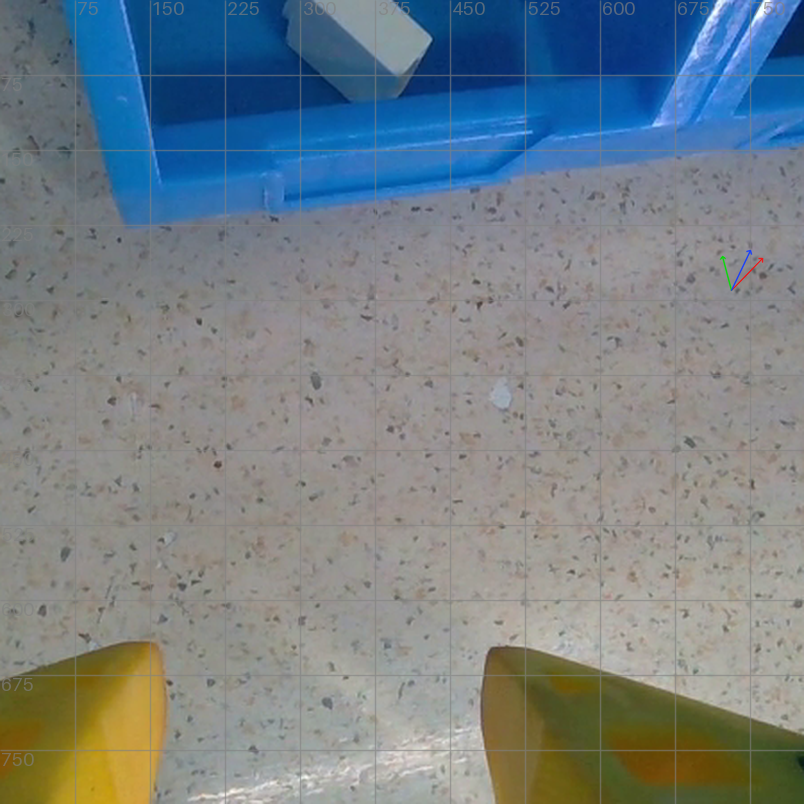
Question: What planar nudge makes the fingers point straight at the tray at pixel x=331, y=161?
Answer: right by 0.1 cm and up by 5.3 cm

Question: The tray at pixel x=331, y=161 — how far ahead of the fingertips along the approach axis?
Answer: approx. 11.9 cm

